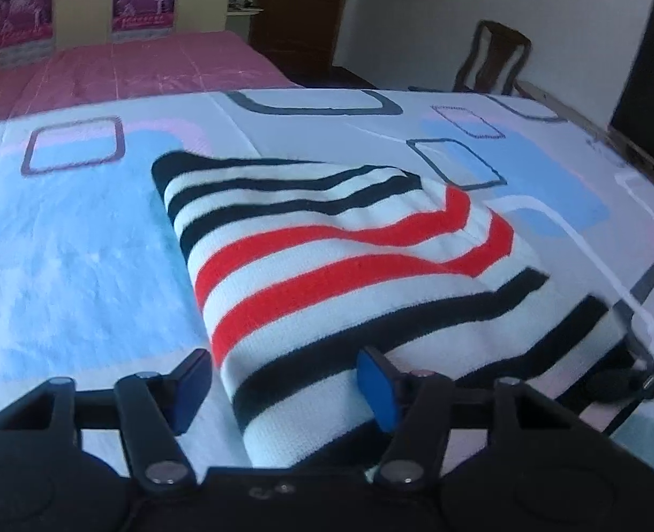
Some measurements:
The depth of pixel (494, 333) is 19.2cm.
The depth of pixel (44, 324) is 18.4cm.
The depth of pixel (82, 198) is 27.2cm.
The depth of pixel (220, 297) is 18.4cm.
The depth of pixel (552, 413) is 7.8cm.
